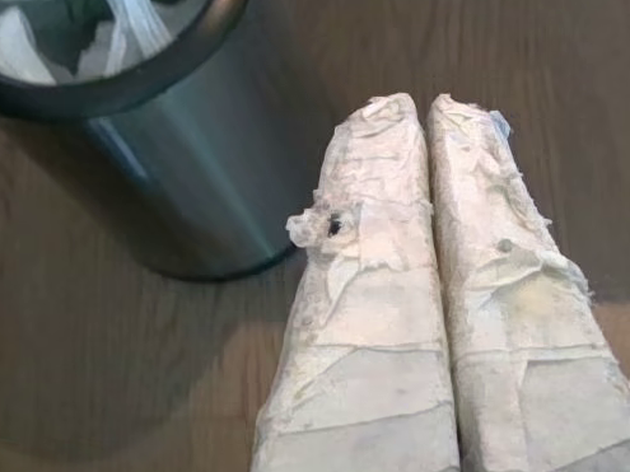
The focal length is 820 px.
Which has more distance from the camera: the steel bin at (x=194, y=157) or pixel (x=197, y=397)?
pixel (x=197, y=397)
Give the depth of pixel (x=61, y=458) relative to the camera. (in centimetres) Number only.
72.4
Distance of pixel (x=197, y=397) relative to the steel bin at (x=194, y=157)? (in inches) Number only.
10.9
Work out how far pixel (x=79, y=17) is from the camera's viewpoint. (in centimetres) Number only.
49.4
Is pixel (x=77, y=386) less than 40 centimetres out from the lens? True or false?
false
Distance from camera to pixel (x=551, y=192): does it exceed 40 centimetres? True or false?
true
